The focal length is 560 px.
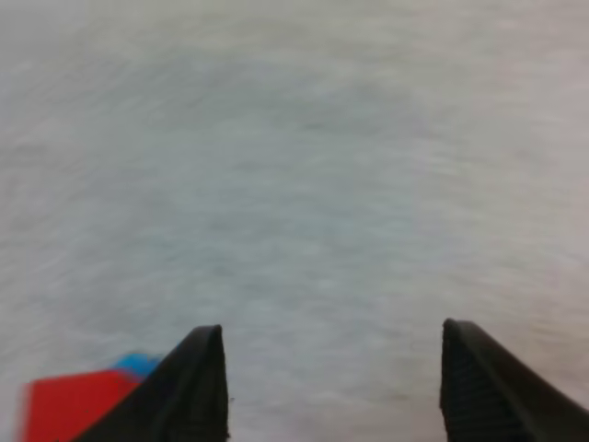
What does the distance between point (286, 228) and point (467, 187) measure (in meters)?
0.106

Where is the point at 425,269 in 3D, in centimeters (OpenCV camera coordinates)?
(6.7, 2.1, 30.2)

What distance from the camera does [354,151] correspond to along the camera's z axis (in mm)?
334

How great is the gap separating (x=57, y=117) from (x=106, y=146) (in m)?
0.040

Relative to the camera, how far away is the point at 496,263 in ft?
0.991

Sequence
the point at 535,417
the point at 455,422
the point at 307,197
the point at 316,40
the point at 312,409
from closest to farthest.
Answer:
the point at 535,417 < the point at 455,422 < the point at 312,409 < the point at 307,197 < the point at 316,40

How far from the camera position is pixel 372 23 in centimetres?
37.4

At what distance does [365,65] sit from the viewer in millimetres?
360

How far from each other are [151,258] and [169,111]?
0.097m

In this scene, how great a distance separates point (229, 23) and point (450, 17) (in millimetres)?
147

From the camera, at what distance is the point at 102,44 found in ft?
1.222

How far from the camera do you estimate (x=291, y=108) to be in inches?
13.70

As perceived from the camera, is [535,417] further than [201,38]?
No

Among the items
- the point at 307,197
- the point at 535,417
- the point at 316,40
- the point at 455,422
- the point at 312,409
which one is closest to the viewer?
the point at 535,417

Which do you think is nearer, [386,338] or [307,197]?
[386,338]

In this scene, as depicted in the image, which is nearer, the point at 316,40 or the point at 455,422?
the point at 455,422

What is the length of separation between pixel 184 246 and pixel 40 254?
0.079m

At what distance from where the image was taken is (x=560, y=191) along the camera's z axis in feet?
1.048

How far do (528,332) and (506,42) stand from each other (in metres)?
0.191

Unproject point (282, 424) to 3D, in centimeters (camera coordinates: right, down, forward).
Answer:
(-0.9, 9.3, 27.1)

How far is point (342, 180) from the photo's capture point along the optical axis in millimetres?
326

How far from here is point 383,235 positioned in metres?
0.311

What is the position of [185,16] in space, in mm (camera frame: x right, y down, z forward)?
(-78, -144, 381)
